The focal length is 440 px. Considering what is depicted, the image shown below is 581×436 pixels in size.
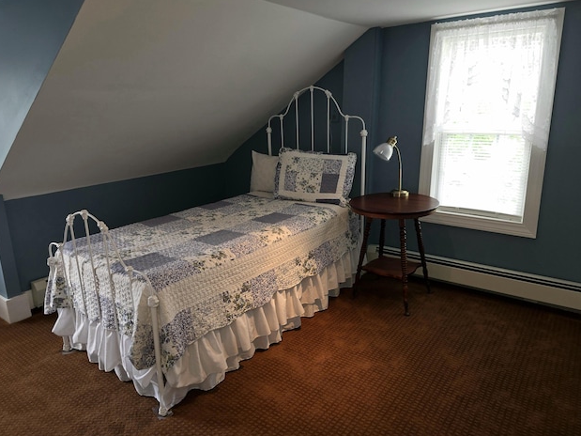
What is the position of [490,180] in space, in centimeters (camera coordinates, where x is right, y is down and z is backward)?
(142, -26, -311)

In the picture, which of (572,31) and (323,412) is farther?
(572,31)

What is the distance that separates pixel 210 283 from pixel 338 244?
4.05 ft

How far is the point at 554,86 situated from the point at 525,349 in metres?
1.62

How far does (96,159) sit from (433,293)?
8.67 ft

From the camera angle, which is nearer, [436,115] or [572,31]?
[572,31]

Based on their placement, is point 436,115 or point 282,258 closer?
point 282,258

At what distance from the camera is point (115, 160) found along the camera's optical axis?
3.20 metres

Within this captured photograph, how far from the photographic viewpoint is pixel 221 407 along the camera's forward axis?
7.07ft

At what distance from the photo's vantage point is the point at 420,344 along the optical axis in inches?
105

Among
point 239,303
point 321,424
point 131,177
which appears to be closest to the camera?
point 321,424

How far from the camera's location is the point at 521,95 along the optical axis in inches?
112

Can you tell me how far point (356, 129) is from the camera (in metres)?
3.55

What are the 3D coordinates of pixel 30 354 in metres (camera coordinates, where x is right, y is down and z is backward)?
(-1.56, 0.82, -2.61)

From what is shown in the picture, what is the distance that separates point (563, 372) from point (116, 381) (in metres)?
2.41

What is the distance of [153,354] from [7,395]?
2.93 ft

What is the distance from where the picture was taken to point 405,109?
336cm

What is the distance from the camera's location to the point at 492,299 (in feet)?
10.6

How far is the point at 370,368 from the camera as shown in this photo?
2426mm

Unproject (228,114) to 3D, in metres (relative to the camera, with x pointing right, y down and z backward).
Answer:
(-0.49, -0.83, -3.47)

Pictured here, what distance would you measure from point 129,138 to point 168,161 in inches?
28.1

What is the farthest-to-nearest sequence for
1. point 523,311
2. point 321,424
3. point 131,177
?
1. point 131,177
2. point 523,311
3. point 321,424

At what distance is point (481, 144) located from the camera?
10.2 ft
